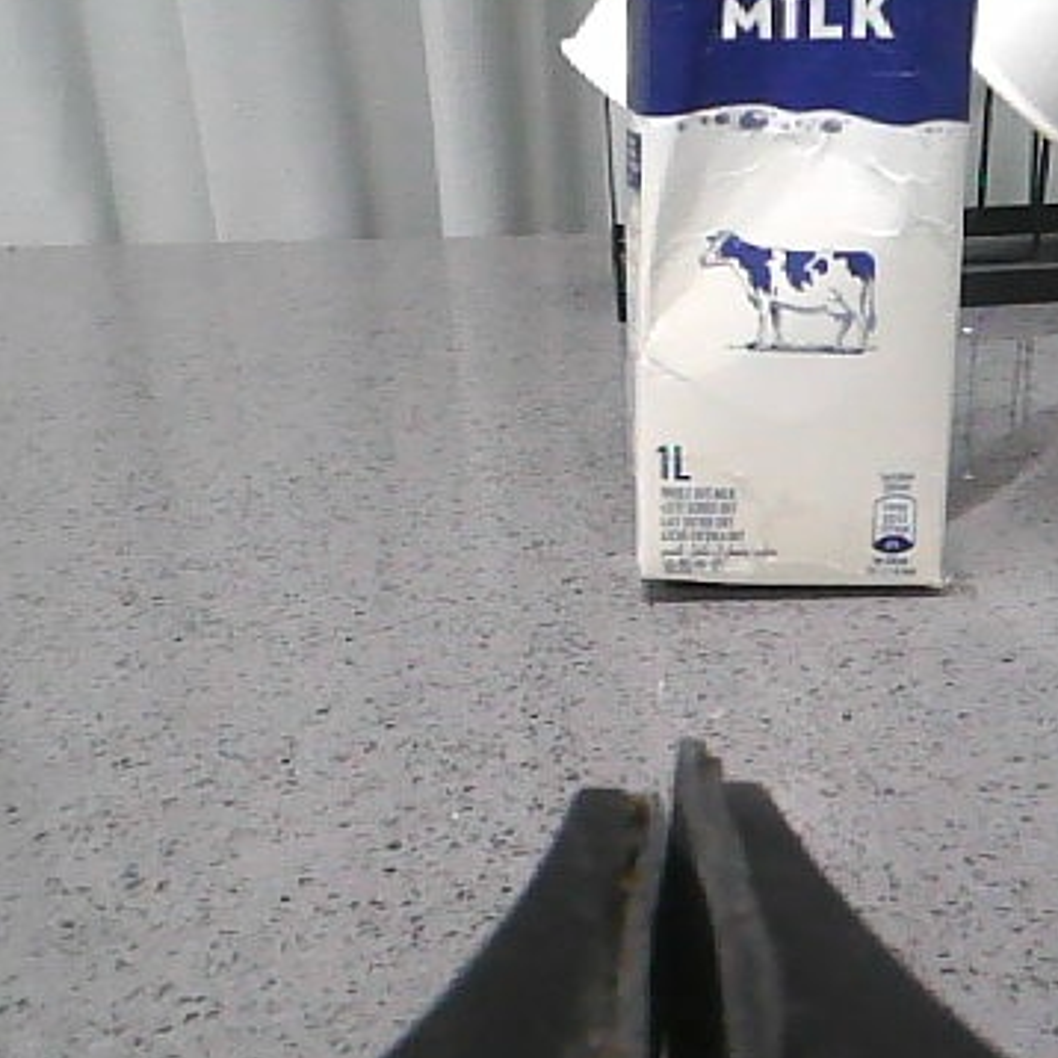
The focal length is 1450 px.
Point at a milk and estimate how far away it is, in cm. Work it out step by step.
Pixel: (799, 33)
Opposite edges: (628, 246), (958, 246)
Apparent size = 958 - 628 = 330 px
Real size ≈ 7.3 cm
Depth = focal length × real size / apparent size = 1450 × 7.3 / 330 = 32.1 cm
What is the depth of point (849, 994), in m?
0.084
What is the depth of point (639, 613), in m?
0.352
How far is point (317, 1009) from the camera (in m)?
0.230
